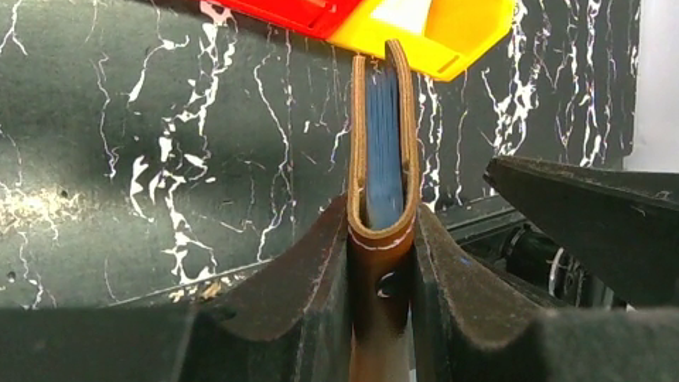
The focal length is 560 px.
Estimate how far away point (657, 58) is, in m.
0.712
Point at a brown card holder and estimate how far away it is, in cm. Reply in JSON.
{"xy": [379, 270], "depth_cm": 11.1}
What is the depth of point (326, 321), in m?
0.070
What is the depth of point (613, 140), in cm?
69.6
